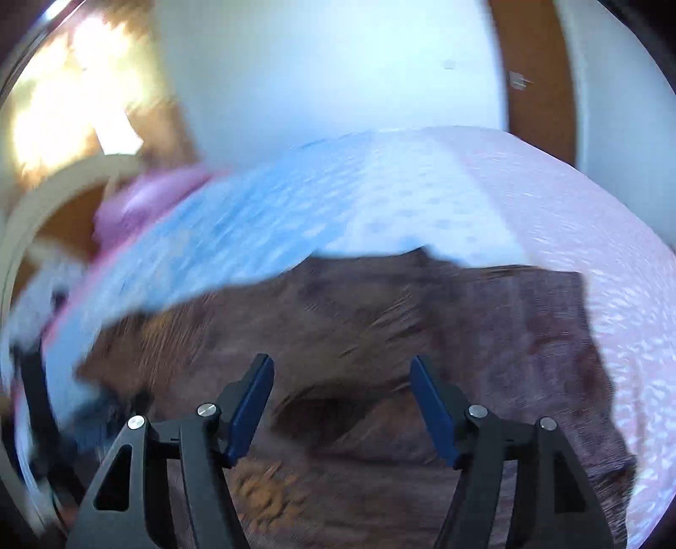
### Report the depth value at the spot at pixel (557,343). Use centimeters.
13.6

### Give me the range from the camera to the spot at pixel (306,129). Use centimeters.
183.4

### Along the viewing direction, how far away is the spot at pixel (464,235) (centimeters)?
27.5

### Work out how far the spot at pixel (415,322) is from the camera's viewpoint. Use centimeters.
19.4

